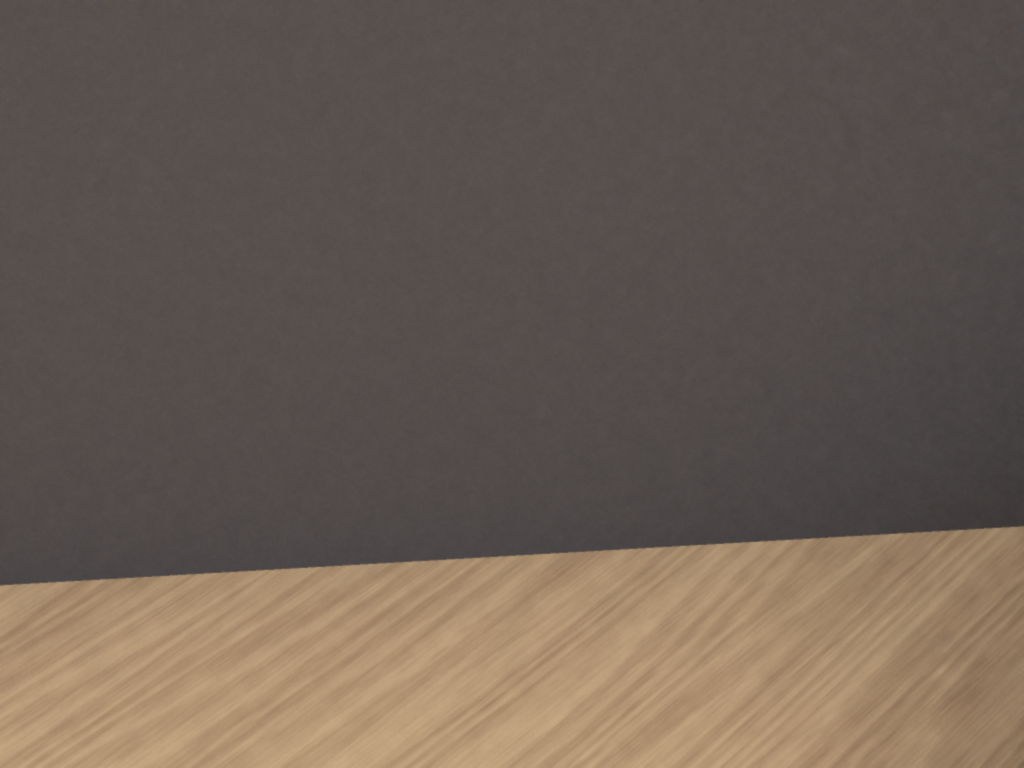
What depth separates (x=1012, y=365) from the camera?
0.43m

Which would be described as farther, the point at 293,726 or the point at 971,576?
the point at 971,576

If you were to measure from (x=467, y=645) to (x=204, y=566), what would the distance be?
71 millimetres

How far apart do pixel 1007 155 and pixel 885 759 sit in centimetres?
14.7

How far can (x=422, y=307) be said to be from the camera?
1.296 feet

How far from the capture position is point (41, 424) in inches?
16.18

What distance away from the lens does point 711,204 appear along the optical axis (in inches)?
14.99

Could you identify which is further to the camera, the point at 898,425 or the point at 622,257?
the point at 898,425

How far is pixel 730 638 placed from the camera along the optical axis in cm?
44.9

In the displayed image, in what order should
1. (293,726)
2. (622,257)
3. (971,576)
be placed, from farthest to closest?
(971,576), (293,726), (622,257)

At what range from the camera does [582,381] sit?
41.8cm

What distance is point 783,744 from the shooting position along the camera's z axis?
428 millimetres

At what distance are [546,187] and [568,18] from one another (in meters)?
0.04

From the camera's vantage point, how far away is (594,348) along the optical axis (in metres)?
0.41

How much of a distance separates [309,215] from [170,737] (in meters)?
0.14

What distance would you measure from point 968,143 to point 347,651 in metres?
0.19

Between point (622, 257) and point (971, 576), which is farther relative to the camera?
point (971, 576)

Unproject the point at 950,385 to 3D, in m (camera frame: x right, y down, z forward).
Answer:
(0.106, 0.000, 0.432)

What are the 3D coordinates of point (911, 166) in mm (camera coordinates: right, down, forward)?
(85, -46, 378)

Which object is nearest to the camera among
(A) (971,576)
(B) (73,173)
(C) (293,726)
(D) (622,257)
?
(B) (73,173)

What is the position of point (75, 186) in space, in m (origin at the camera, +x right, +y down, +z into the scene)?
(-0.088, -0.040, 0.361)

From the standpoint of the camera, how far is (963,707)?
43.7cm

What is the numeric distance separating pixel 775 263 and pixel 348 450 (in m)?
0.11
